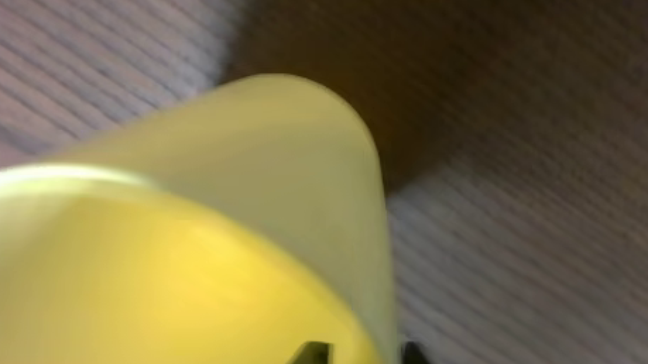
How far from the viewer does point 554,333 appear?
15.4 centimetres

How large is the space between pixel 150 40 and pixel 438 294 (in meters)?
0.122

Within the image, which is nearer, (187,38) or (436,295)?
(187,38)

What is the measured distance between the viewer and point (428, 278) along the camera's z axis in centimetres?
15.4

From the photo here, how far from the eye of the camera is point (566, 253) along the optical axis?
14.1cm

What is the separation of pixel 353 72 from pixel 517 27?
0.147 feet

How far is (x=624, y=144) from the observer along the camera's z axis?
124 mm

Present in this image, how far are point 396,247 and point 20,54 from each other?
0.131 metres

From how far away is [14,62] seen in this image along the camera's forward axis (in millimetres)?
148

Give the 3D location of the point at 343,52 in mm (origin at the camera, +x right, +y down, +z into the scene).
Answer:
(6, -36, 129)

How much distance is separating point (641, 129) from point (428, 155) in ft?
0.194

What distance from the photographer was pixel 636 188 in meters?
0.129

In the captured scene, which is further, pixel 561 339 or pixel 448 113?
pixel 561 339

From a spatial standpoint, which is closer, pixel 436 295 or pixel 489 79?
pixel 489 79

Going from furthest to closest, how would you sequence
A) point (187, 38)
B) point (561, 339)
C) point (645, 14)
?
point (561, 339), point (187, 38), point (645, 14)

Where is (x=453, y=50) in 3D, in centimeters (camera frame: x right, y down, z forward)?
(3.5, -3.6, 12.3)

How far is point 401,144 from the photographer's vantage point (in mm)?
137

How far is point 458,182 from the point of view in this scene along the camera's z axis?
0.138 m

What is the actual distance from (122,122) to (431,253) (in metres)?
0.108

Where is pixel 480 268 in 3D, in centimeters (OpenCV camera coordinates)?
(5.2, 2.9, 14.9)

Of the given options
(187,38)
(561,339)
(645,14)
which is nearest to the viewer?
(645,14)

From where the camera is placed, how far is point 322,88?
13.4 centimetres
